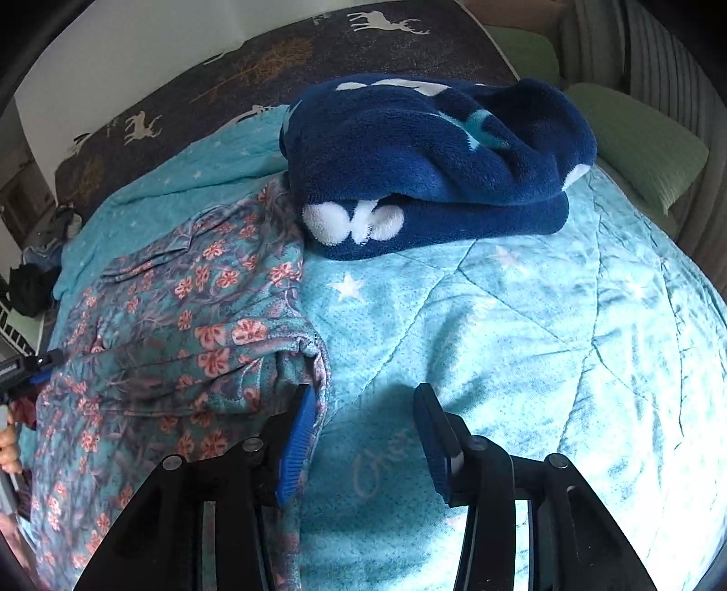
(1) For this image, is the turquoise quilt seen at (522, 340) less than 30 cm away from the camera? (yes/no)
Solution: Yes.
